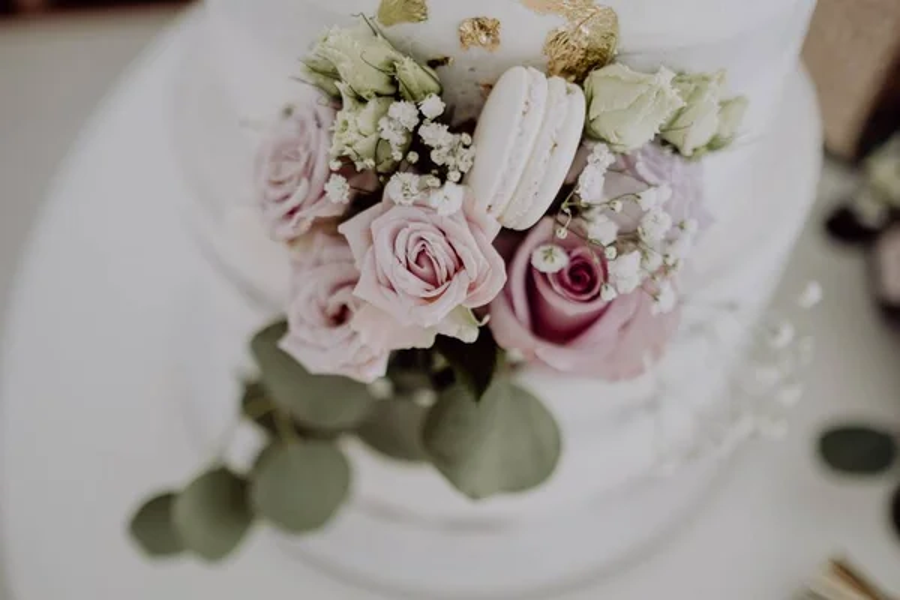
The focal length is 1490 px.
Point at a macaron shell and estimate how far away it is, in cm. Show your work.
Pixel: (549, 156)
Edges: (521, 228), (576, 86)
Size in pixels = √((576 - 521)² + (228 - 86)²) = 152 px
Real size ≈ 4.1 cm
Distance from the camera = focal length × real size / size in pixels = 1490 × 4.1 / 152 = 40.2 cm
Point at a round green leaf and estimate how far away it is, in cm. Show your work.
Pixel: (492, 440)
Edges: (423, 429), (560, 449)
Size in pixels = √((560 - 423)² + (449 - 429)²) = 138 px
Real size ≈ 4.4 cm
Distance from the camera = focal length × real size / size in pixels = 1490 × 4.4 / 138 = 47.5 cm
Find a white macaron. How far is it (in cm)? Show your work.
Pixel: (525, 144)
Edges: (503, 225), (545, 75)
Size in pixels = √((545 - 503)² + (225 - 75)²) = 156 px
Real size ≈ 4.1 cm
Distance from the camera = focal length × real size / size in pixels = 1490 × 4.1 / 156 = 39.2 cm
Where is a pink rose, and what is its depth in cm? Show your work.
Pixel: (576, 314)
Edges: (507, 281), (659, 356)
Size in pixels = √((659 - 507)² + (356 - 281)²) = 169 px
Real size ≈ 5.0 cm
Distance from the camera = focal length × real size / size in pixels = 1490 × 5.0 / 169 = 44.1 cm
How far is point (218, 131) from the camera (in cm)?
55.3
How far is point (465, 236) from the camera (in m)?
0.399
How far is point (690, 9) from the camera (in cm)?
42.2
